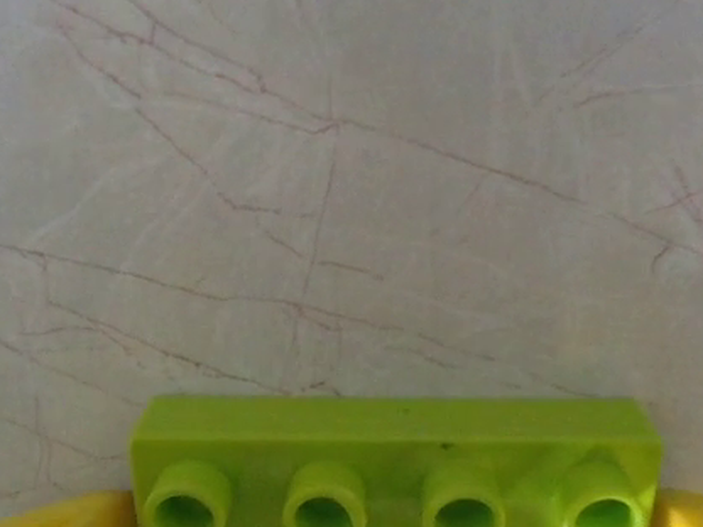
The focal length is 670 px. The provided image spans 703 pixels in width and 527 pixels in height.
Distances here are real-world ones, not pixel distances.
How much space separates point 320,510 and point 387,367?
1.9 centimetres

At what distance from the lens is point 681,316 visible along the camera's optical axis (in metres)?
0.080

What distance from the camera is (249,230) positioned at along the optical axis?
79 mm

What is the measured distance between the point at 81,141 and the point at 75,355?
0.027 metres

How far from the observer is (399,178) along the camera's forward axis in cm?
7.6

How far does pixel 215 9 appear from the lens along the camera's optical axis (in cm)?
7.1

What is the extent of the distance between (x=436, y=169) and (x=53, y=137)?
44 millimetres

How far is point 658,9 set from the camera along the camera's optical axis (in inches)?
2.69

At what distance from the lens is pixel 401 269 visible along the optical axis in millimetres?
79

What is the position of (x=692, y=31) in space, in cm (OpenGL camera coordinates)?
(3.6, 2.5, -6.9)

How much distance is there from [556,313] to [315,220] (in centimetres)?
3.1

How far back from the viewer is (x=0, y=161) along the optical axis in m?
0.078

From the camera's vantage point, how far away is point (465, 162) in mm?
75

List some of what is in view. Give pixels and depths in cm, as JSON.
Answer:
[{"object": "lime-green lego", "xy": [394, 517], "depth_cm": 8.0}]

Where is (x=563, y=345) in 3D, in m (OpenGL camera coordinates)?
(0.027, -0.010, -0.082)
